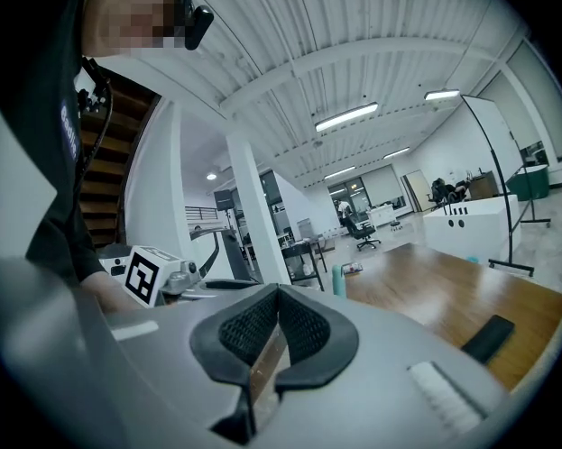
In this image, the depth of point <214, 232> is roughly 137 cm.
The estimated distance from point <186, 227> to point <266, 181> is 743 cm.
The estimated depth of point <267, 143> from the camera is 255 cm.
